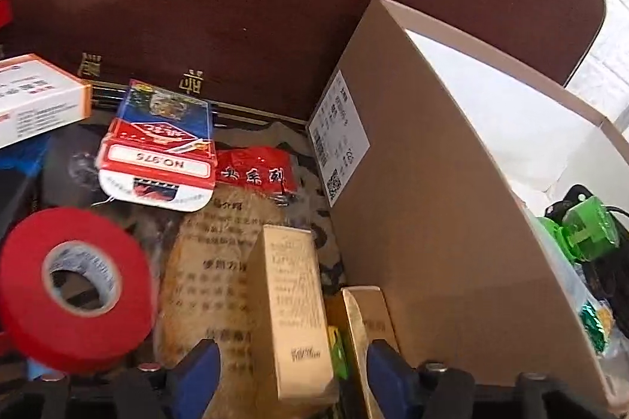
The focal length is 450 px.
gripper aperture needed for the cardboard box near (289, 328)?

roughly 3.0 centimetres

Distance from the red tape roll near (60, 336) to the cardboard box near (289, 328)?

roughly 8.7 centimetres

